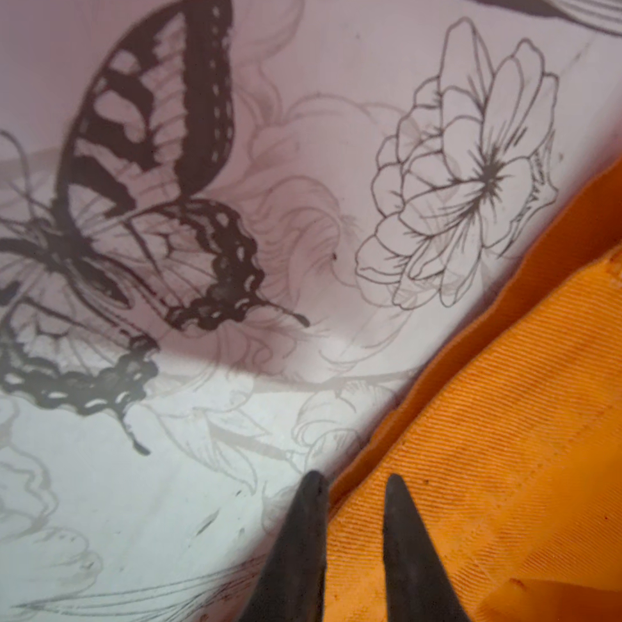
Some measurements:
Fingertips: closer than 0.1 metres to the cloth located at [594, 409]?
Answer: Yes.
